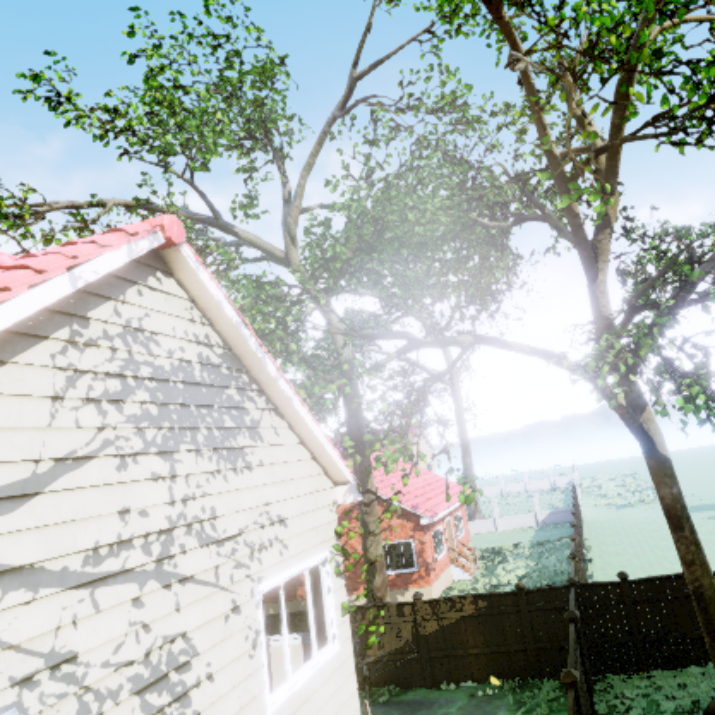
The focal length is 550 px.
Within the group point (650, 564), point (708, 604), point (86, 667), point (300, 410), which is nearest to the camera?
point (86, 667)

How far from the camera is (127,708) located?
16.6 feet

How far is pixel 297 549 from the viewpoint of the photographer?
7.99m

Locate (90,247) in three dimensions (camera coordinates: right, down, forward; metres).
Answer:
(-2.40, -1.03, 5.29)

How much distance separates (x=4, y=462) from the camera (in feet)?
14.5

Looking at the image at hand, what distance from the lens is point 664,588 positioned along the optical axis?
1460 cm

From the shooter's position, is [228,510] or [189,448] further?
[228,510]

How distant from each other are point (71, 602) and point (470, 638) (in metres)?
14.4

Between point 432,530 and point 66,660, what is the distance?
954 inches

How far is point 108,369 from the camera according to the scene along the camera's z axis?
17.9ft

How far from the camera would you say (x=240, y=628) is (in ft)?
21.5

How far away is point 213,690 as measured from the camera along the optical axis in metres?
6.01

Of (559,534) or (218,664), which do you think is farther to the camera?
(559,534)

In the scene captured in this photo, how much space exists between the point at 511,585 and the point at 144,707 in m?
23.7

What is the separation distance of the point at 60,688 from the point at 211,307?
12.7 feet

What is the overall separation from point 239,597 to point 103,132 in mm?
16381

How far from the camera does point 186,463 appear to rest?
20.3ft

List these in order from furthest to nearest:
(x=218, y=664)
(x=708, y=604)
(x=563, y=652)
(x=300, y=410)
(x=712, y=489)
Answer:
(x=712, y=489)
(x=563, y=652)
(x=708, y=604)
(x=300, y=410)
(x=218, y=664)

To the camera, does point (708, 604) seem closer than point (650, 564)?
Yes

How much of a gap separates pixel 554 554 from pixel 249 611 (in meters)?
27.2

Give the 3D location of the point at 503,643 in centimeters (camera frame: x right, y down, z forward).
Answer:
(431, 824, 1606)

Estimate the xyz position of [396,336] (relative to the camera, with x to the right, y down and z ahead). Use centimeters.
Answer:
(88, -46, 1148)

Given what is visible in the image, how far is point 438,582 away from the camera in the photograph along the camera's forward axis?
26444 mm
